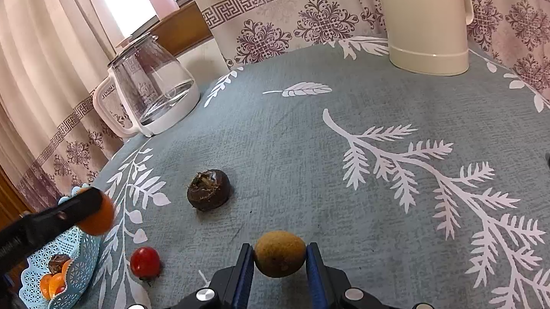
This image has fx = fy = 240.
For the small brown kiwi at x=278, y=251, the width is 0.026 m.
In this image, the depth of the dark brown fruit at x=210, y=187 is roughly 0.193 m.
